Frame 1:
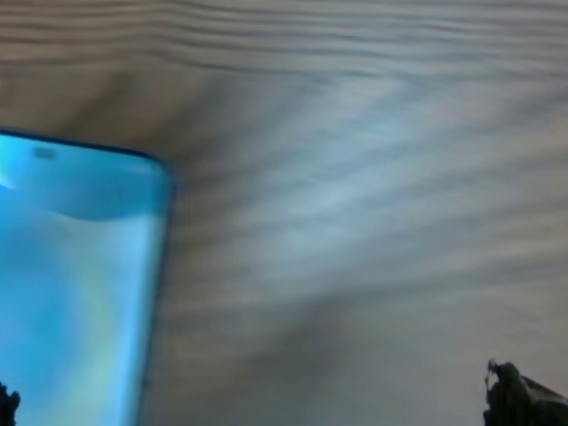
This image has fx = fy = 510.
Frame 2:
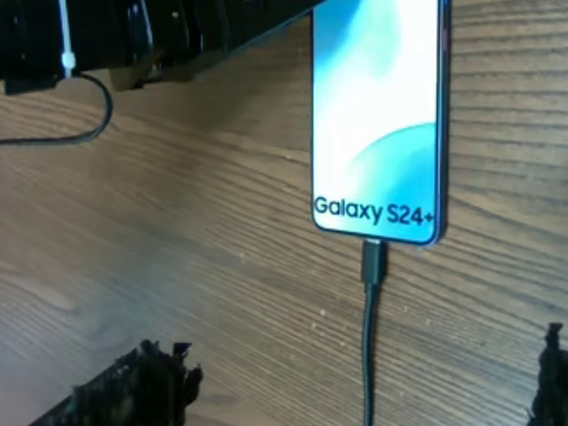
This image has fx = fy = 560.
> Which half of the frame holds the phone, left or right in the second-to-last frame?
left
